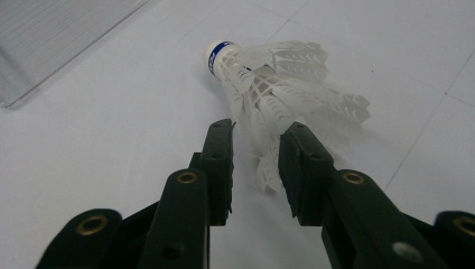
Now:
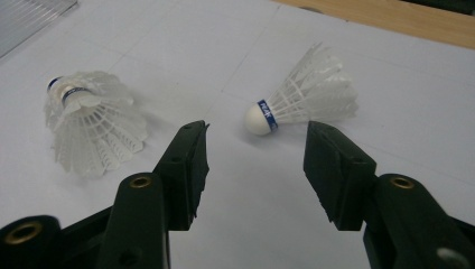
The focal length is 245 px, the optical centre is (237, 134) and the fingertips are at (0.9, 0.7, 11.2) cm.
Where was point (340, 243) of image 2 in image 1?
out of view
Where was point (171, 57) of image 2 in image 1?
[357, 32]
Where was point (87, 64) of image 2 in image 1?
[241, 28]
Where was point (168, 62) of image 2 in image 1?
[353, 38]
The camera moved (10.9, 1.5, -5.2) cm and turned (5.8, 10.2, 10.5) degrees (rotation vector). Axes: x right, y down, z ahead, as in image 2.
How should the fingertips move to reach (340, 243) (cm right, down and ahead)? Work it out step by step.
Same point in image 1: out of view, so can't triangulate
Estimated depth ≈ 15.9 cm
Right of the camera ≈ 6.8 cm
Down from the camera ≈ 7.2 cm
Offset = (right, down, depth) − fingertips = (6.8, 7.2, 15.9) − (0.9, 0.7, 11.2) = (5.9, 6.5, 4.7) cm
Between the fingers? no
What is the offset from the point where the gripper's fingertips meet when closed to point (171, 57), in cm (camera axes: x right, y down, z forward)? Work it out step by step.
Same point in image 1: (357, 32)
Lens distortion: small
Corrected for the turn = (357, 32) rotated by (-5.8, -10.2, -10.5) degrees = (288, 51)
Disparity in x = 288 − 171 = 117 px
Pixels from centre = 288 − 237 = 51 px
Depth = (focal length × move right − pixels from centre × move ahead) ÷ disparity = (245 × 10.9 − 51 × (-5.2)) ÷ 117 = (2670.5 − (-265.2)) ÷ 117 = 2935.7 ÷ 117 = 25.1 cm
Right of the camera = (x − centre x) × depth ÷ focal length = (171 − 237) × 25.1 ÷ 245 = -6.8 cm
Down from the camera = (y − centre y) × depth ÷ focal length = (57 − 134) × 25.1 ÷ 245 = -7.9 cm
Offset = (right, down, depth) − fingertips = (-6.8, -7.9, 25.1) − (0.9, 0.7, 11.2) = (-7.7, -8.6, 13.9) cm
Between the fingers? no
